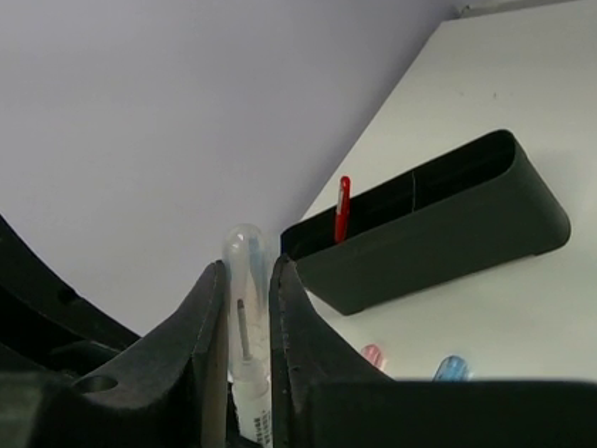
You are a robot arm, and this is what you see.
[request] How far off is the spot at pixel [444, 169] from whoever took this picture in cm? A rough figure will do. Leave out the unit.
[reply] 46
[request] How far off is the spot at pixel [19, 248] from whoever took this picture in cm? A rough figure will do. Leave out the unit.
[reply] 18
[request] How far off is the spot at pixel [317, 343] from whoever took this picture in cm? A rough figure will do. Leave out the unit.
[reply] 9
[request] How far off is the spot at pixel [33, 50] from whoever took this picture in cm? A rough figure will do. Leave out the unit.
[reply] 56
[request] How far off is the spot at pixel [260, 411] from whoever took this picture in cm? A rough figure will do. Leave out the unit.
[reply] 16
[request] How far off is the spot at pixel [479, 32] from whoever took this picture in cm? A rough figure will do. Leave out the unit.
[reply] 71
[request] Estimate the camera's range to the spot at pixel [547, 222]. In cm, please. A rough figure will do. Leave out the unit.
[reply] 43
[request] The spot at pixel [479, 32] from the spot at pixel [33, 50], distance in cm? A rough figure will do. Leave out the unit.
[reply] 53
